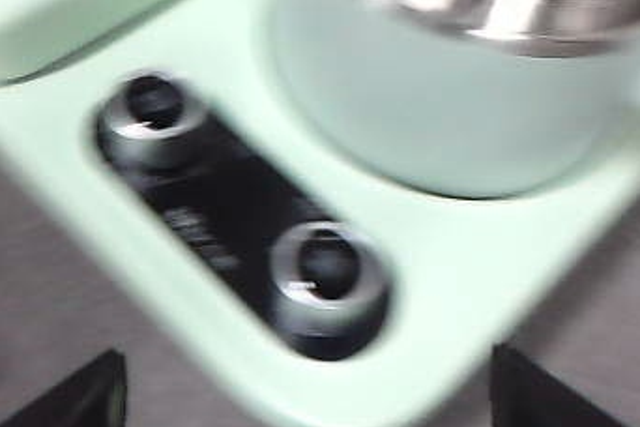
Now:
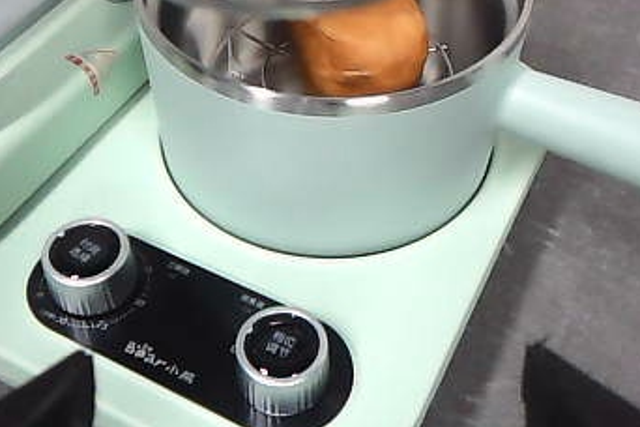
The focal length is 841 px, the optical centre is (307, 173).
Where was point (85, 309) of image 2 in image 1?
[138, 161]
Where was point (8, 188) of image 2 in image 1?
[95, 12]
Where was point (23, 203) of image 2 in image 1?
[106, 33]
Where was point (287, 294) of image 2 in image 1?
[349, 211]
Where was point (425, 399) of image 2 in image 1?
[458, 367]
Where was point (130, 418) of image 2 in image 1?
[154, 283]
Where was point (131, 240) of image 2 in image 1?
[205, 106]
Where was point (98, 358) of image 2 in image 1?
[139, 214]
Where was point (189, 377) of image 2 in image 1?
[225, 263]
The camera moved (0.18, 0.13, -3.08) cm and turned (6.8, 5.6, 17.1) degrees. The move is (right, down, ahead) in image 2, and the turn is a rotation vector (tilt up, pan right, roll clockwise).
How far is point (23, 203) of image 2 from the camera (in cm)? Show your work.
In image 1: (106, 33)
Lens distortion: small
Corrected for the turn = (106, 33) rotated by (-6.8, -5.6, -17.1) degrees = (1, 209)
Disparity in x = 1 - 23 = -22 px
Pixels from centre = 1 - 307 = -306 px
Depth = (focal length · move right - pixels from centre · move ahead) / disparity = (841 · 0.18 - (-306) · (-3.08)) / (-22) = (151.38 - 942.48) / (-22) = -791.1 / (-22) = 36.0 cm
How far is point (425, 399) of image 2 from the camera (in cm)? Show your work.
In image 1: (458, 367)
Lens distortion: small
Corrected for the turn = (458, 367) rotated by (-6.8, -5.6, -17.1) degrees = (445, 428)
Disparity in y = 428 - 399 = 29 px
Pixels from centre = 428 - 173 = 255 px
Depth = (focal length · move down - pixels from centre · move ahead) / disparity = (841 · 0.13 - 255 · (-3.08)) / 29 = (109.33 - (-785.4)) / 29 = 894.73 / 29 = 30.9 cm
